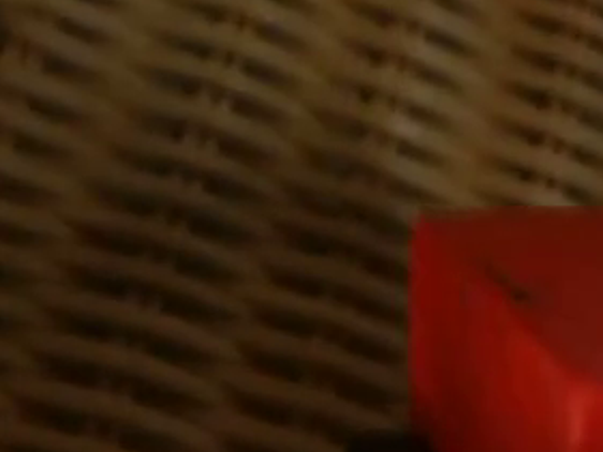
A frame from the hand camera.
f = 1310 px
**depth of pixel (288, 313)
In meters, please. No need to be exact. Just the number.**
0.16

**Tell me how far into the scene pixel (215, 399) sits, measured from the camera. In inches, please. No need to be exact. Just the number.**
6

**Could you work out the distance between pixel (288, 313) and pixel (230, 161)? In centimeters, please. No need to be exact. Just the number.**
2

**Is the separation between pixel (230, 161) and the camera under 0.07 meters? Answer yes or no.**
No

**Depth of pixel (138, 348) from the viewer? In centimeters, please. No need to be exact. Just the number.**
15

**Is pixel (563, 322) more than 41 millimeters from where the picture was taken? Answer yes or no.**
Yes

